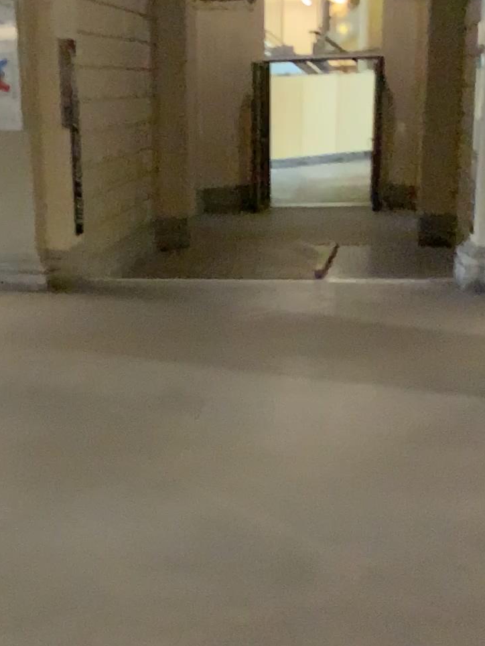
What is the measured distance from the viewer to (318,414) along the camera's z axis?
15.8ft

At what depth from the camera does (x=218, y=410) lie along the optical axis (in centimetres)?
489

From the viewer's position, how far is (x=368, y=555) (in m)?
3.42

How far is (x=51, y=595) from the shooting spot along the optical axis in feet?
10.3

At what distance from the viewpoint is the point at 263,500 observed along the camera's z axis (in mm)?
3871

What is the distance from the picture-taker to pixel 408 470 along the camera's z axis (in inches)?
164

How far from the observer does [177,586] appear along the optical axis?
321 cm

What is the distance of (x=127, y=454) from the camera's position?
4.32 m
